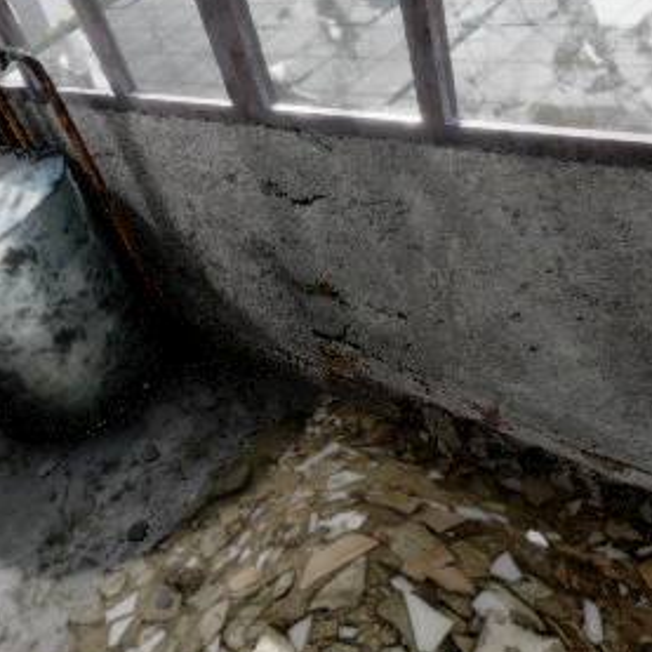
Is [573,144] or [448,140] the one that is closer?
[573,144]

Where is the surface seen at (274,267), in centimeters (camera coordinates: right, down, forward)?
(-42, -43, 591)

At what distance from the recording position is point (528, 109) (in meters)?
9.74

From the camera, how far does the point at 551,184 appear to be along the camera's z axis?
3.84 meters

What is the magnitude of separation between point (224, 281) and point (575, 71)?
593cm

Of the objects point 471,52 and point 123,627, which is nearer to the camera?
point 123,627

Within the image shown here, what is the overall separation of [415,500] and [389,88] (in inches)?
303

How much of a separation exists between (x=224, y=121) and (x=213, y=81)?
8866 millimetres

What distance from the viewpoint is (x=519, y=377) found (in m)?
4.92

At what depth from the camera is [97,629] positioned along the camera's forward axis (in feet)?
17.7

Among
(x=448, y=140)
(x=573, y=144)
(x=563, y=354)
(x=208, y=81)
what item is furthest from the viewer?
(x=208, y=81)

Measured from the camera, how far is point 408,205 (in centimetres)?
455

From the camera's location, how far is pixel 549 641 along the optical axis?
4063 millimetres

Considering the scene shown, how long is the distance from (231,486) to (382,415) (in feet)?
4.58

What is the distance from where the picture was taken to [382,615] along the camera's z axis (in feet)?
13.3

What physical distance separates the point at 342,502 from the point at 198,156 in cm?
268

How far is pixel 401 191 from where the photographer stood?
4514 millimetres

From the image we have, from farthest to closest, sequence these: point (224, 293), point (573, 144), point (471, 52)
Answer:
point (471, 52) → point (224, 293) → point (573, 144)

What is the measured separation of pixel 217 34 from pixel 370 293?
1.90 metres

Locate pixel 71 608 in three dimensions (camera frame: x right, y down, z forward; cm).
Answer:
(-203, 226, 561)

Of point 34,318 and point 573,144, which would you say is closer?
point 573,144

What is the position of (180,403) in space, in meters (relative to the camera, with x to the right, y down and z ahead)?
(-1.43, 0.77, 7.16)

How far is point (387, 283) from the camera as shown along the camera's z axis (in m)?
5.15
